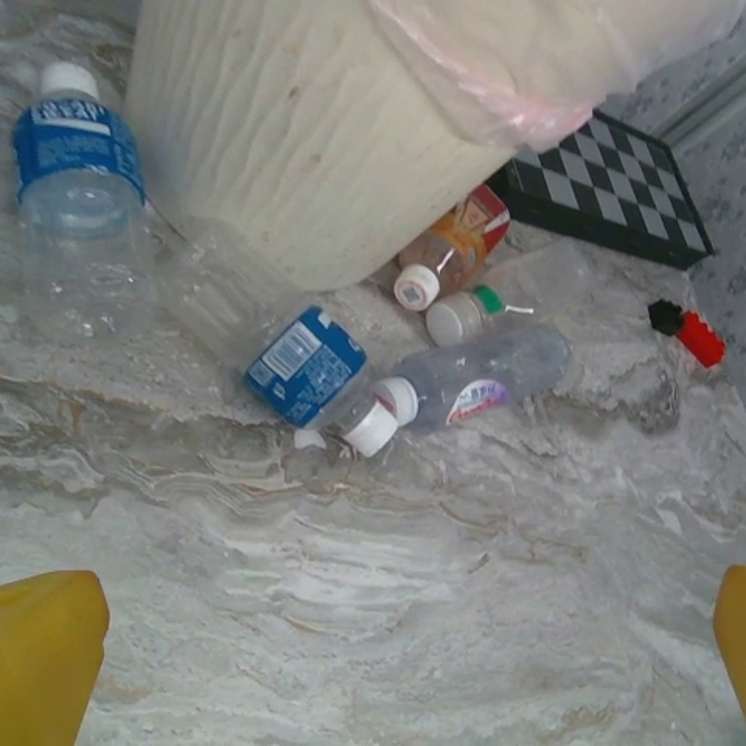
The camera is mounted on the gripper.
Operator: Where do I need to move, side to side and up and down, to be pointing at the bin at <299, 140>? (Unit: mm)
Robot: You'd go 54 millimeters to the left and 46 millimeters up.
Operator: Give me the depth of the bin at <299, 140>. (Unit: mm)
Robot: It's roughly 301 millimeters from the lens.
